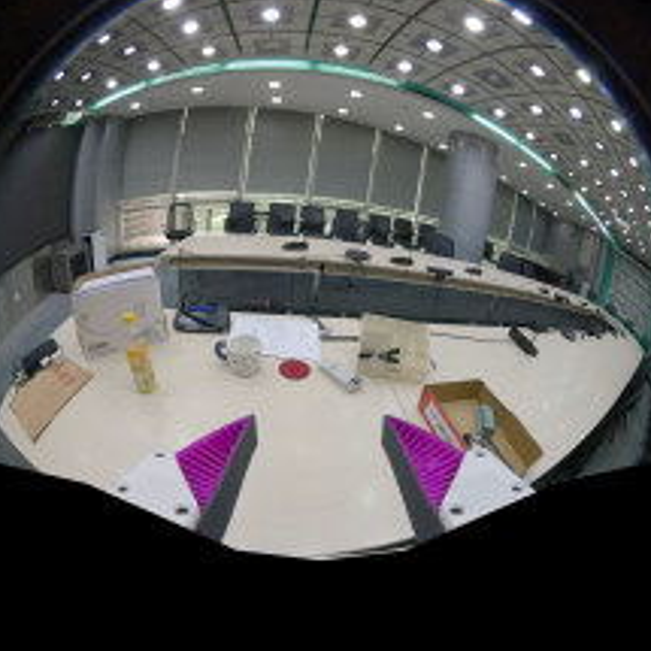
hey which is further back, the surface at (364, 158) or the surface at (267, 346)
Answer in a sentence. In this photo, of the surface at (364, 158) and the surface at (267, 346), the more distant one is the surface at (364, 158).
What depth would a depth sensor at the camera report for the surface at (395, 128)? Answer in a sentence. The surface at (395, 128) is at a depth of 427 cm.
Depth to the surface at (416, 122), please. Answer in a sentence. From the lens, the surface at (416, 122) is about 357 cm away.
